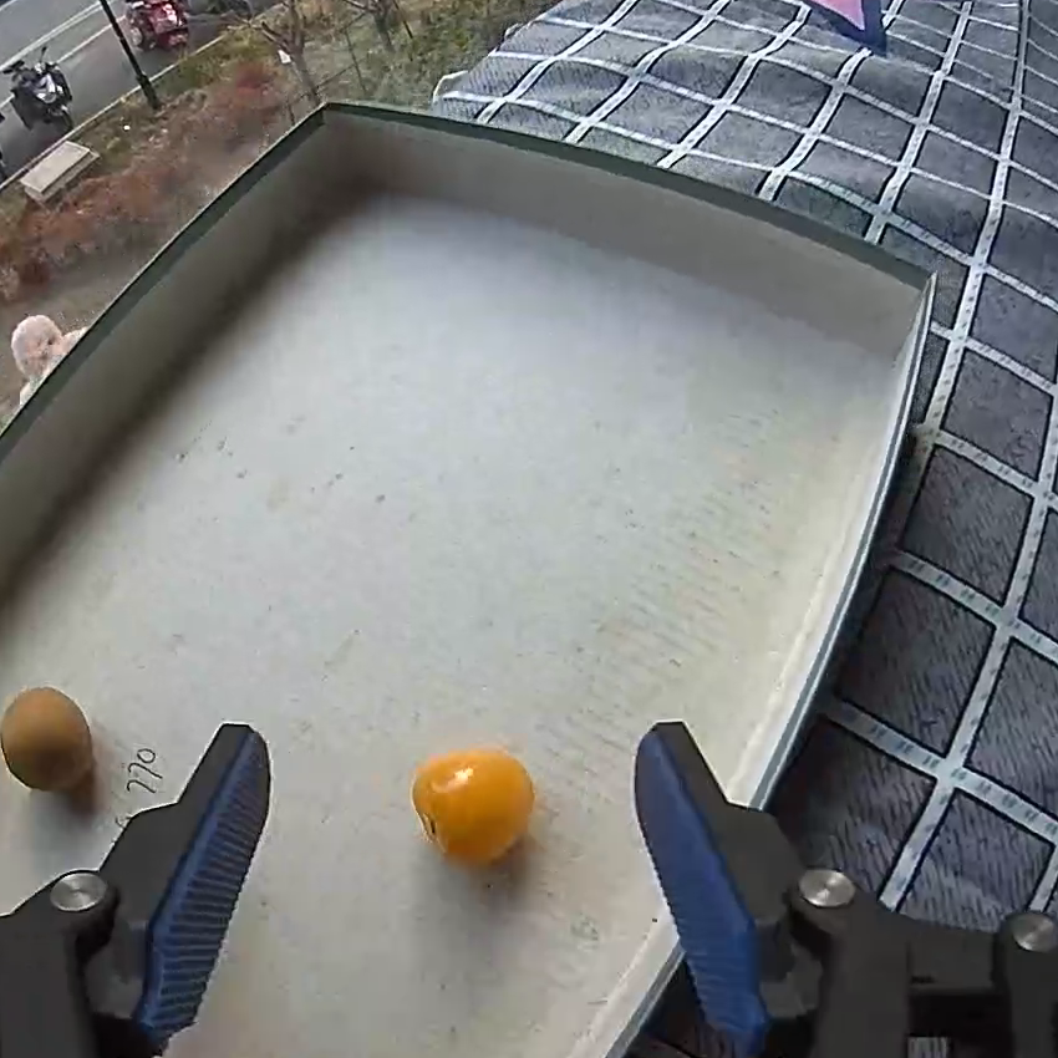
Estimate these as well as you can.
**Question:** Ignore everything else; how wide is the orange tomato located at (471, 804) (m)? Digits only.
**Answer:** 0.024

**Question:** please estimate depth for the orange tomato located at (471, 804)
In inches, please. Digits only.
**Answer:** 5.5

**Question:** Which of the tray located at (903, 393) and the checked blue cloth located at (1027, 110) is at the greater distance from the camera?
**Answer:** checked blue cloth

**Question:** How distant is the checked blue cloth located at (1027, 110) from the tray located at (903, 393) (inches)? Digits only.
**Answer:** 9.8

